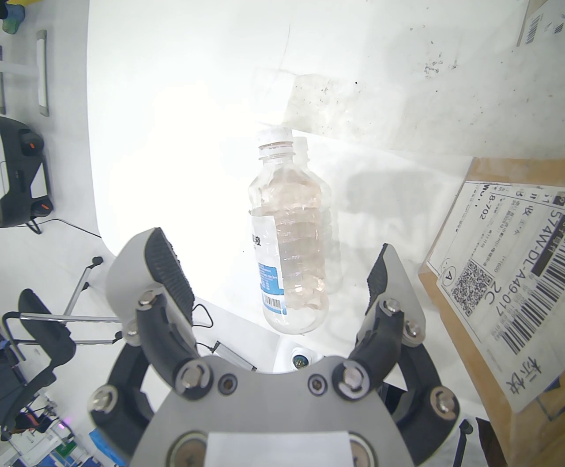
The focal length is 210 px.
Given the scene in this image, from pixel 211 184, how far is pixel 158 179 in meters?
0.082

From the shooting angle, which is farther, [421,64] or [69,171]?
[69,171]

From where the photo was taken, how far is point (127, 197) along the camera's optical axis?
0.300 m

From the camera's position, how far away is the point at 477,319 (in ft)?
0.341

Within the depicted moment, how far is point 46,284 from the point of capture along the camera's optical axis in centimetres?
188.1

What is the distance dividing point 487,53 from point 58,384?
4.222 m

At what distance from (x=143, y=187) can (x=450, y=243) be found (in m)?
0.347

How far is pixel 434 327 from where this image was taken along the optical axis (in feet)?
0.699

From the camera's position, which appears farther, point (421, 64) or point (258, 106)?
point (258, 106)

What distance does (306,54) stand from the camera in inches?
6.84

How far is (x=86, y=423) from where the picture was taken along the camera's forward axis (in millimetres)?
2464

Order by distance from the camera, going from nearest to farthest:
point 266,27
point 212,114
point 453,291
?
point 453,291 < point 266,27 < point 212,114

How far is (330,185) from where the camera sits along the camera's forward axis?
7.96 inches

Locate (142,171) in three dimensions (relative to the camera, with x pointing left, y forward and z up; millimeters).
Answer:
(178, 276, 84)

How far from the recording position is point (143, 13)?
0.208 m

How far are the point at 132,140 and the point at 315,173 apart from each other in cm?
24.2

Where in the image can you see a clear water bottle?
(287, 239)

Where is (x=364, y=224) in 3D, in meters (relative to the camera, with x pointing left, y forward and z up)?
(-0.086, 0.203, 0.010)
